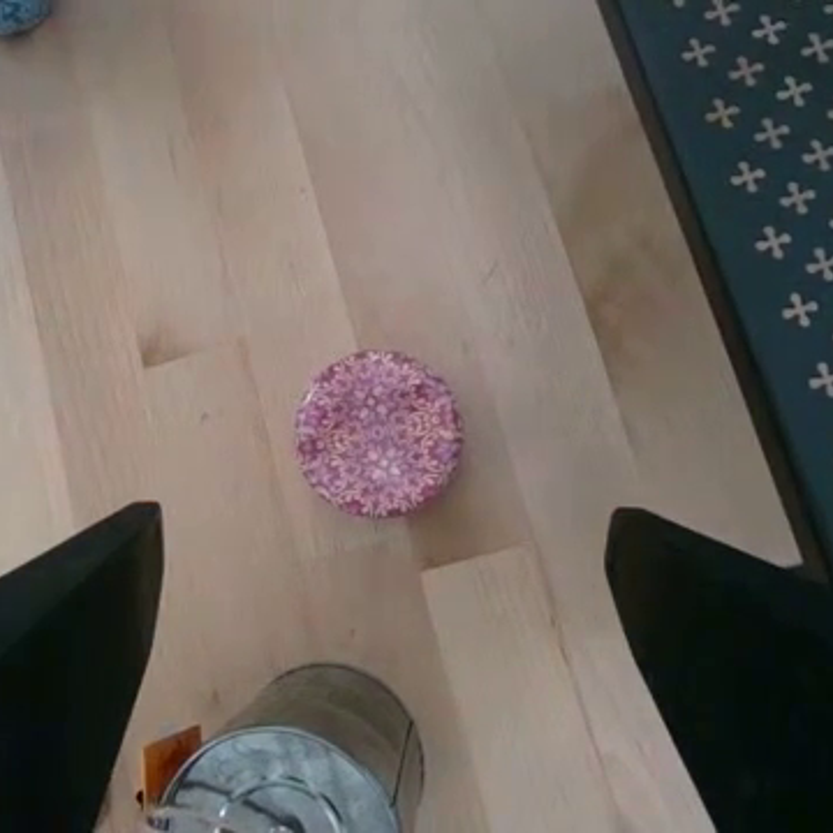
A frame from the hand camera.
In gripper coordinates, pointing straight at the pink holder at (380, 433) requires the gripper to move down.
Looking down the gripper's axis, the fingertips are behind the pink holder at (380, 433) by 15.8 centimetres.
